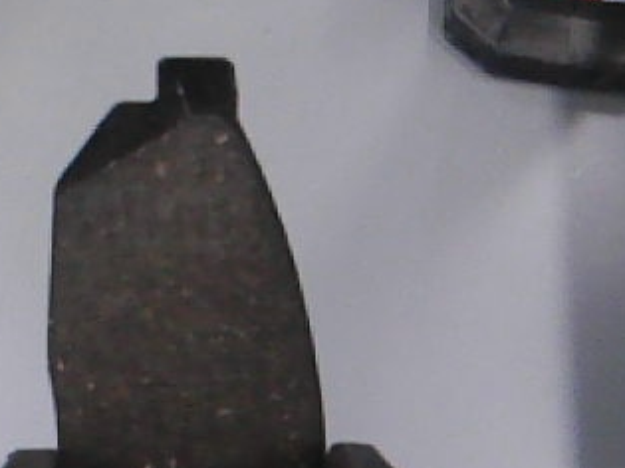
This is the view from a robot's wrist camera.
(1) Say the depth of pixel (568, 365). I need it in m.
Solution: About 1.28 m
(2) So how far away from us is pixel (383, 348) in this picture (m)?
Solution: About 1.26 m
(3) If you measured straight from pixel (455, 342) to pixel (161, 88) with a ruler, what would you get (m)?
Solution: About 1.18 m
(4) Which of these two is further from the camera: pixel (90, 336), pixel (455, 342)?
Solution: Pixel (455, 342)
(5) Relative to the camera, is pixel (608, 316) nearer than pixel (161, 88)?
Solution: Nope
(6) Guess how far pixel (223, 213) is from the lens. I need it in m.
Solution: About 0.12 m
(7) How far is pixel (223, 213) located from pixel (608, 316) (m)?
Solution: About 1.29 m
(8) how far pixel (383, 348) from pixel (90, 336)
I need it in m.
Solution: About 1.16 m
